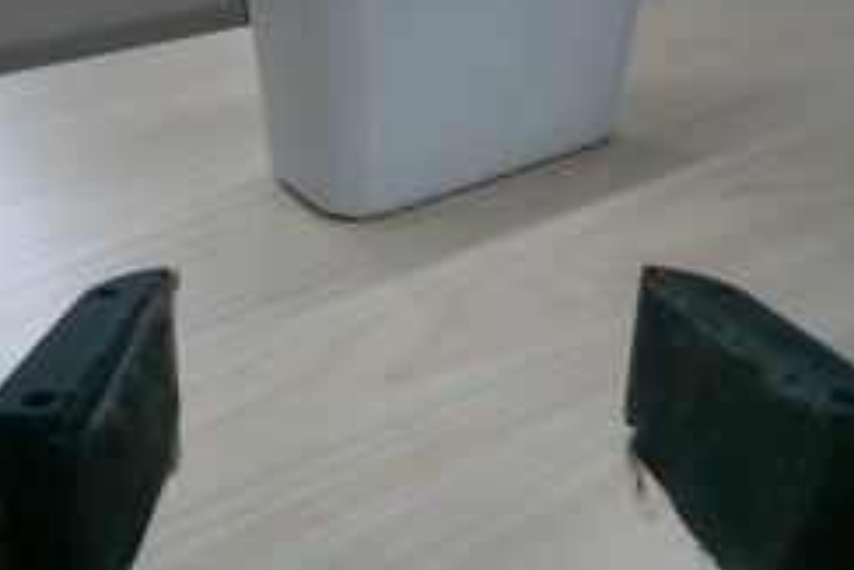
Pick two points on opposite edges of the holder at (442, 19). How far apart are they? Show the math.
True size: about 14.3 cm
Opposite edges: (253, 42), (636, 9)
Size in the image = sqrt((636 - 253)^2 + (42 - 9)^2) = 384 px
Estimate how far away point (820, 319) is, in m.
0.21
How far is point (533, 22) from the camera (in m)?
0.26
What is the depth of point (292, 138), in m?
0.27
